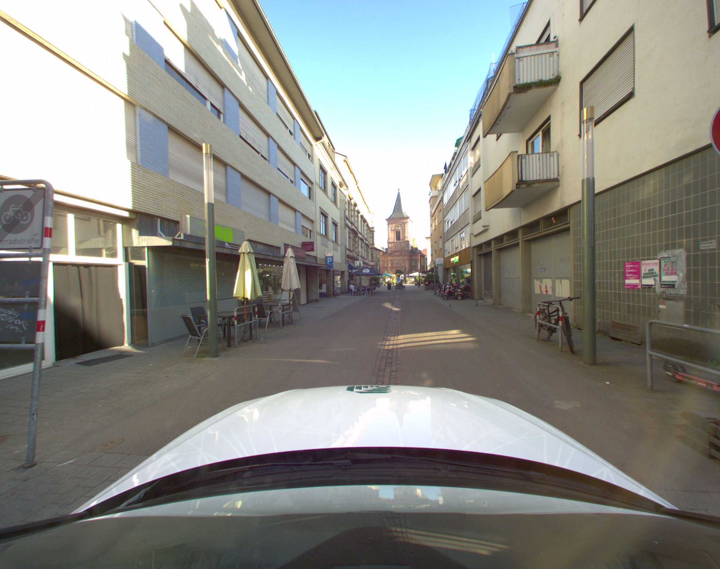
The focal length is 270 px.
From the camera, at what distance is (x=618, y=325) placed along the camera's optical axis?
6457mm

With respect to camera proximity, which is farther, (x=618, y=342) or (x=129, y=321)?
(x=129, y=321)

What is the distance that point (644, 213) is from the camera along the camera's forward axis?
18.7 feet

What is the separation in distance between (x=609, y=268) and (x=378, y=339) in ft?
19.8

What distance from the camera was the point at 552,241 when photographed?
10.0m

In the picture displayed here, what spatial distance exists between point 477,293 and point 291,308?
521 inches

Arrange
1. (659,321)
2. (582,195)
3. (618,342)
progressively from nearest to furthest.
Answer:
(659,321)
(582,195)
(618,342)

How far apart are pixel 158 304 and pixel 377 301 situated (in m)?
14.4

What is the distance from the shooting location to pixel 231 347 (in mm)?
6435

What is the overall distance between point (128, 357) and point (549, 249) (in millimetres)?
13024

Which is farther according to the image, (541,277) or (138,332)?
(541,277)

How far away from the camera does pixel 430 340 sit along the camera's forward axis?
22.7 ft

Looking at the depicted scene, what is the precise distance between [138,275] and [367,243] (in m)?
45.2

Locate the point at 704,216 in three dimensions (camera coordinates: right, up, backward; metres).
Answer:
(5.76, 1.12, -4.58)

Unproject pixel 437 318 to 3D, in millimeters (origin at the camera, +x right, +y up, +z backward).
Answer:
(2926, -1400, -10845)

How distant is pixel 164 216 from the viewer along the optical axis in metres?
7.05

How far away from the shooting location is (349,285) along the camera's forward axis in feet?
105

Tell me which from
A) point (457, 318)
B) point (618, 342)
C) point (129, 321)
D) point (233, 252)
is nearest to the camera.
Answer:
point (618, 342)

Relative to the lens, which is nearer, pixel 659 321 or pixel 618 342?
pixel 659 321

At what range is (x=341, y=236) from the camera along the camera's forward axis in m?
29.1

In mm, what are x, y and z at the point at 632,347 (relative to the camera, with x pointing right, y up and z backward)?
(5614, -1349, -5662)

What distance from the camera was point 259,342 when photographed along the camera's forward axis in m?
6.99

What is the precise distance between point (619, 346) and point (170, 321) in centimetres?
1070
